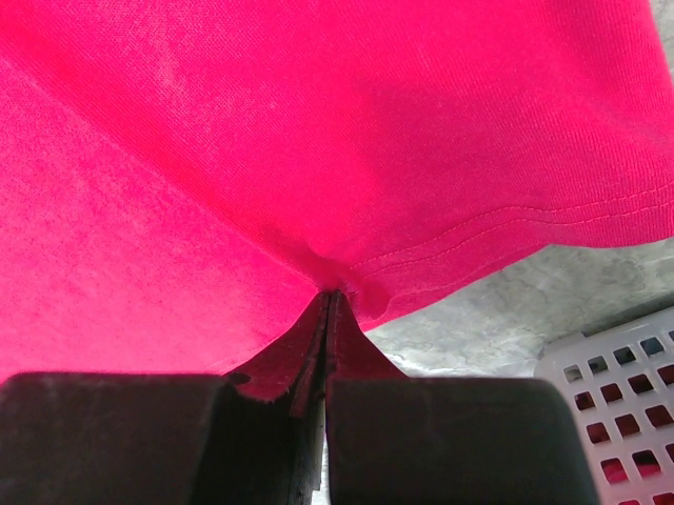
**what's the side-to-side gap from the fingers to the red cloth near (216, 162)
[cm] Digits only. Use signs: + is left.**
3.0

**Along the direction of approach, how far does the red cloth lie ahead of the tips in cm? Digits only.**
1.0

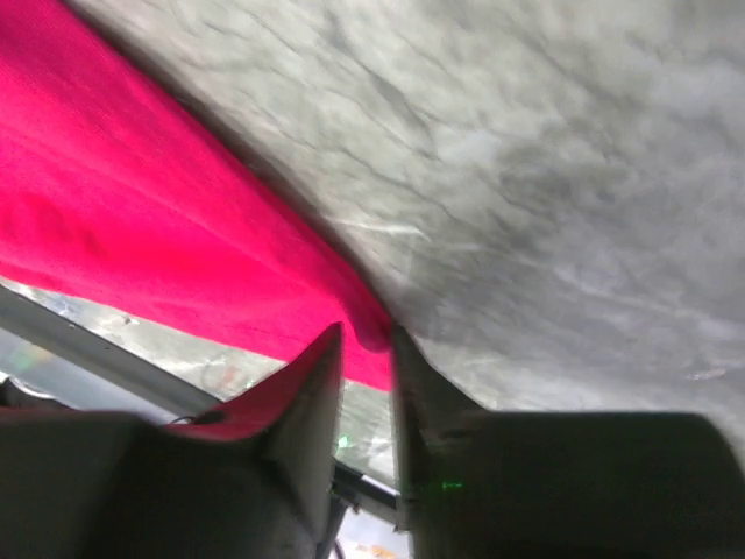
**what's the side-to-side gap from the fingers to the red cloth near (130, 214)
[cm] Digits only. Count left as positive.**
7.3

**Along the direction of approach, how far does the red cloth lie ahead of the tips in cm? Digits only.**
2.4

